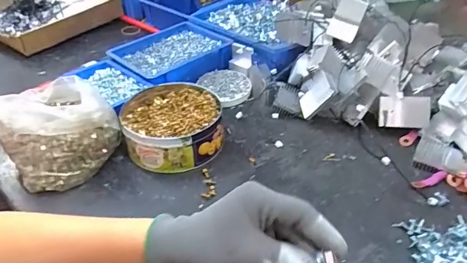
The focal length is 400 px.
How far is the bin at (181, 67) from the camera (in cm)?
76.9
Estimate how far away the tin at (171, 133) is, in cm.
61.2
